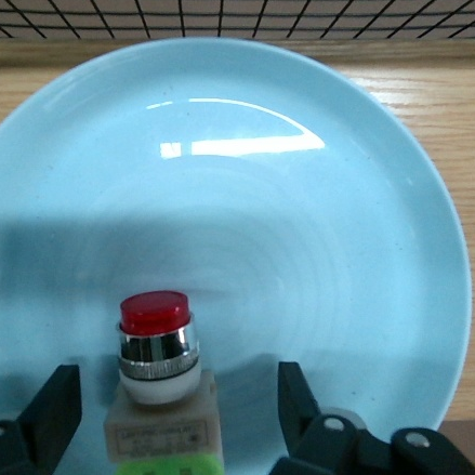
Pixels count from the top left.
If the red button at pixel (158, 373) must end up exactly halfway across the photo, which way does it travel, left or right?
right
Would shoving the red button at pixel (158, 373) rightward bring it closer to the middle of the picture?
yes
